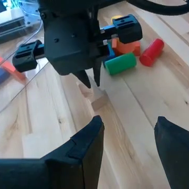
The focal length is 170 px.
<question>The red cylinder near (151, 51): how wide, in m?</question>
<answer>about 0.029 meters</answer>
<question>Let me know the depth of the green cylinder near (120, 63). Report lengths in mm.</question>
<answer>about 347 millimeters</answer>
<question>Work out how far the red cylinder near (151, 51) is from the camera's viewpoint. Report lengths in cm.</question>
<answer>about 35.1 centimeters</answer>
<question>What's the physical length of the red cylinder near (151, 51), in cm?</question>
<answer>about 6.9 centimeters</answer>
